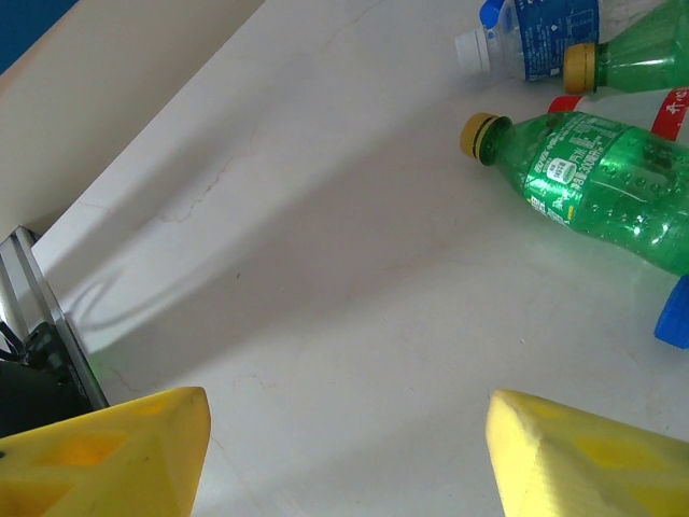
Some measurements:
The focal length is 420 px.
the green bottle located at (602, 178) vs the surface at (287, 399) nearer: The green bottle located at (602, 178).
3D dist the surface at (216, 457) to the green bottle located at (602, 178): 283mm.
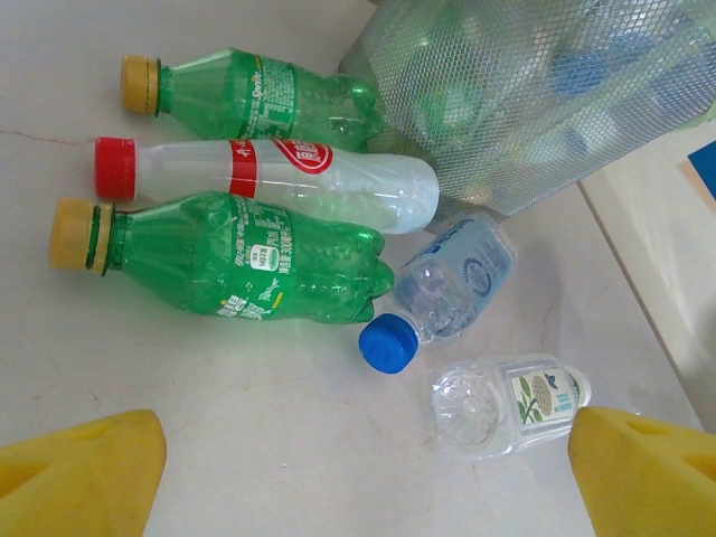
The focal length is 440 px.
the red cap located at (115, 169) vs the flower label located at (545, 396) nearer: The red cap.
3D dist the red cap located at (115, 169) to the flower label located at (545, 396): 272mm.
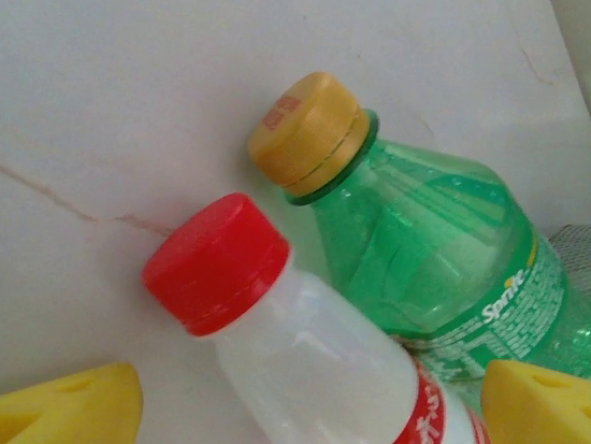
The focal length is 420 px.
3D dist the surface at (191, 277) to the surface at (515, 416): 67mm.
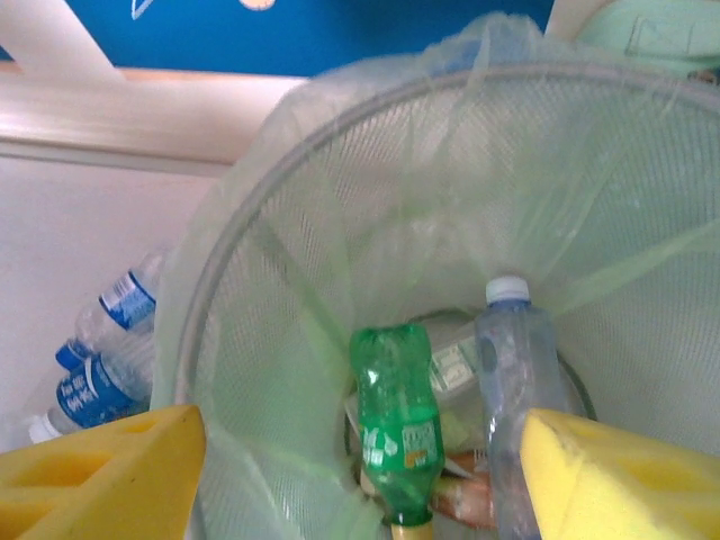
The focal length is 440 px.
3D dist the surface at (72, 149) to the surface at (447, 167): 581mm.
